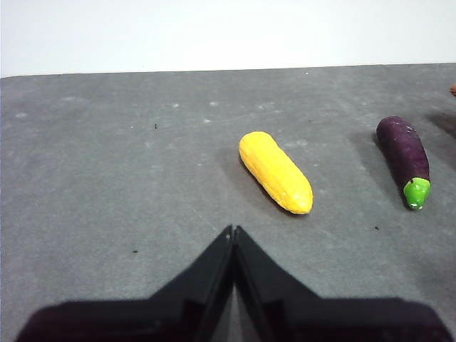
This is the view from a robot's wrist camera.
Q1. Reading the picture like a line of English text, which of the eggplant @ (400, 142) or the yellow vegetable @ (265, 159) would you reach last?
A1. the eggplant

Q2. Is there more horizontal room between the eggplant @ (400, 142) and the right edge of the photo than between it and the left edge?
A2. no

